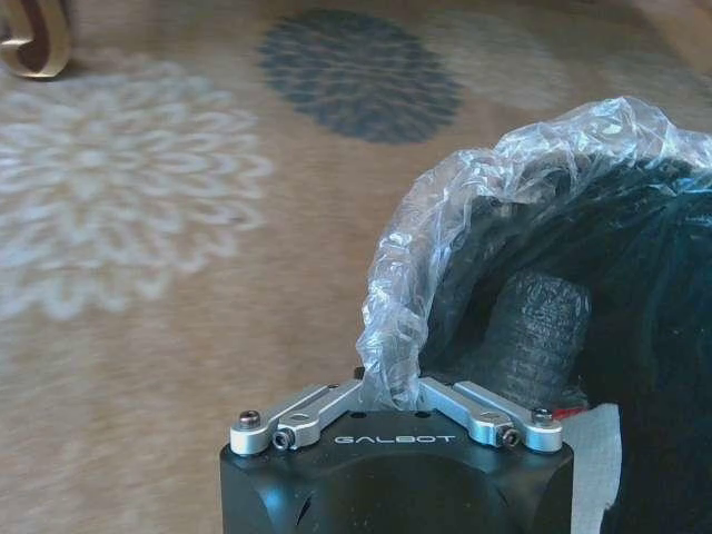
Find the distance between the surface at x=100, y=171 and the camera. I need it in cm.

55.5 centimetres.

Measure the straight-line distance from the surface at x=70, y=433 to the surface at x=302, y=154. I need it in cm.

45.3 centimetres.

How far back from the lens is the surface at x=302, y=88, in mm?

734 millimetres.

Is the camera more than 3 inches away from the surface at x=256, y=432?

Yes.

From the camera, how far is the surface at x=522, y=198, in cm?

18.4 centimetres.

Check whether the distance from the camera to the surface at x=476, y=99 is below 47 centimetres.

No.

